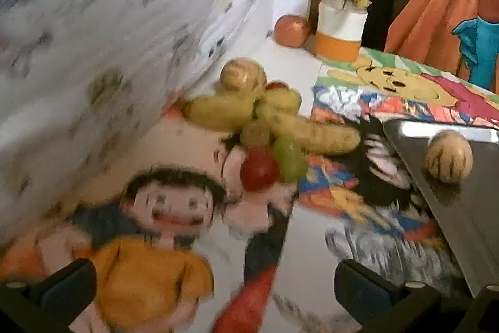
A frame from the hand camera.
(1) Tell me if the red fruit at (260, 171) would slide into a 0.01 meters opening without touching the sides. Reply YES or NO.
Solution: NO
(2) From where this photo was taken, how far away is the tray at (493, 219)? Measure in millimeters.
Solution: 269 millimeters
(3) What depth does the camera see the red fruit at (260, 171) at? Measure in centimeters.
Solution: 27.5 centimeters
